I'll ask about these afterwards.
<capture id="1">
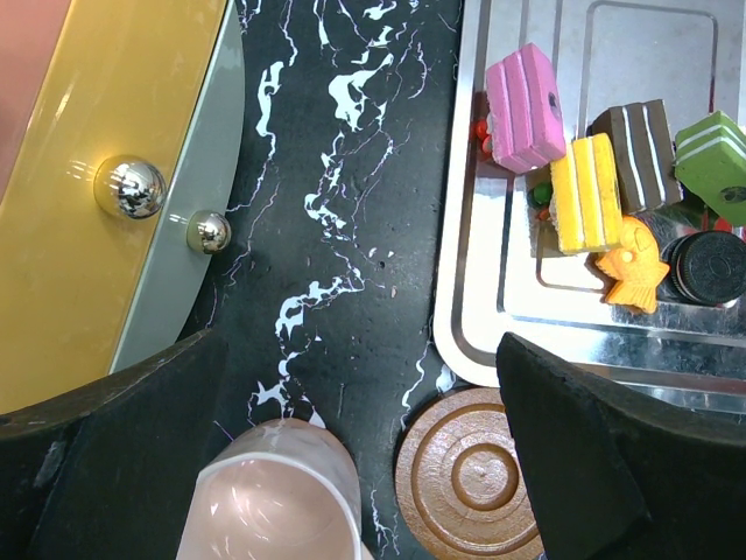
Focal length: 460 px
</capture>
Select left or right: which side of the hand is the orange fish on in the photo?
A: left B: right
B
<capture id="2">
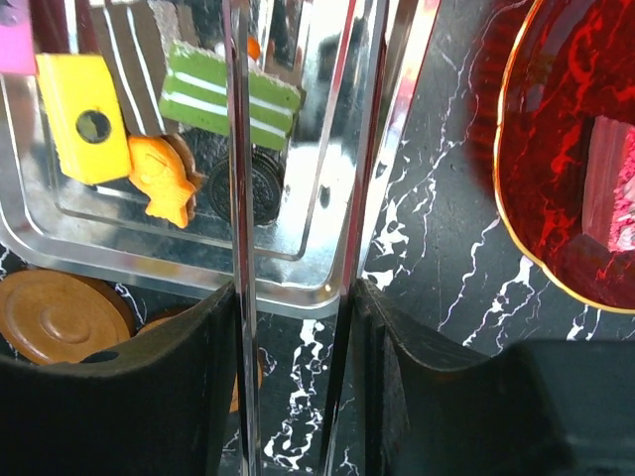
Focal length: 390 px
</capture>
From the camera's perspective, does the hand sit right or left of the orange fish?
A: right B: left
A
